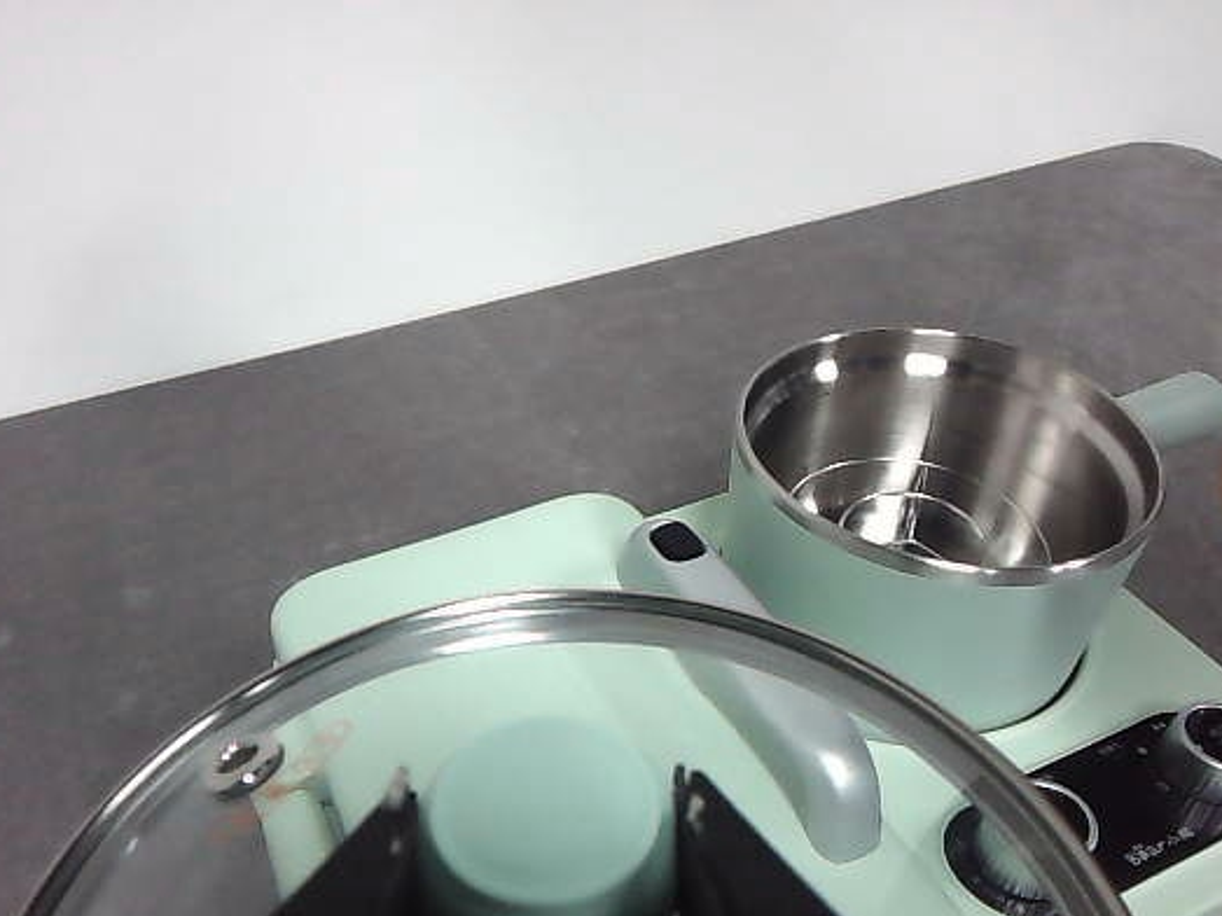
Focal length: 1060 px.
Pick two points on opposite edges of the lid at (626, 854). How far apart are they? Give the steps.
Physical size ≈ 15.4 cm
Opposite edges: (64, 854), (1087, 854)
Size in the image = 1087 - 64 = 1023 px
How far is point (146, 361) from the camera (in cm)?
68.6
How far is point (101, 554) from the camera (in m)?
0.57
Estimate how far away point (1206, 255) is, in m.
0.81
